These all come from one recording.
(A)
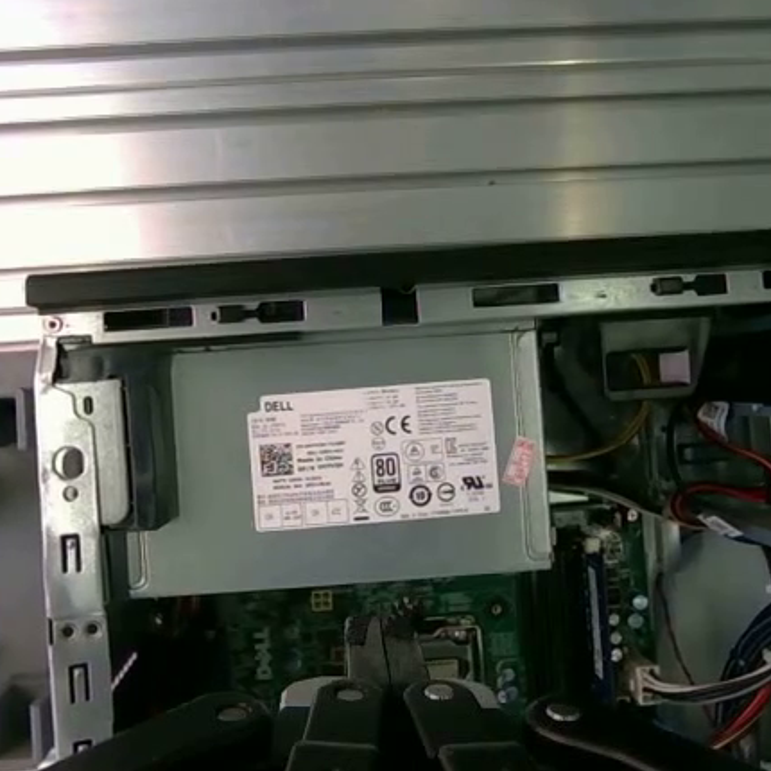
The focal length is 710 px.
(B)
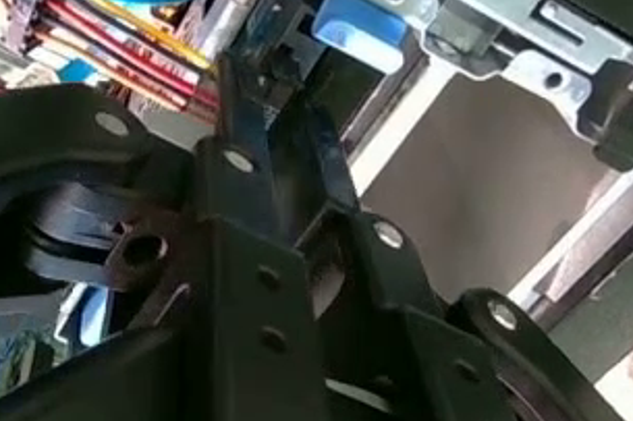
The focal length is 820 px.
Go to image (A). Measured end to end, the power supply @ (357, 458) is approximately 11.4 cm.
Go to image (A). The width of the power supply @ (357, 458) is 7.5 cm.
